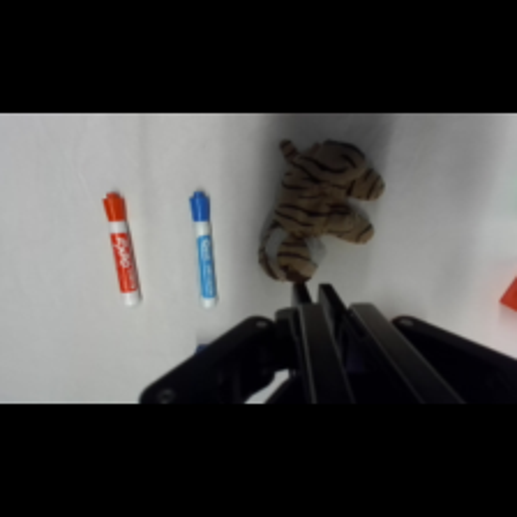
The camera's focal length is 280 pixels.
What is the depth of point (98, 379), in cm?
35.2
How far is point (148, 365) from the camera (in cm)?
34.4
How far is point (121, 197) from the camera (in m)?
0.295
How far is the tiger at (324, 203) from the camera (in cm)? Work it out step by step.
Physical size: about 12.0 cm
Edges: (309, 279), (337, 141)
Size in pixels = sqrt((337 - 309)^2 + (279 - 141)^2) = 141 px
Distance from the camera = focal length * physical size / size in pixels = 280 * 12.0 / 141 = 23.8 cm
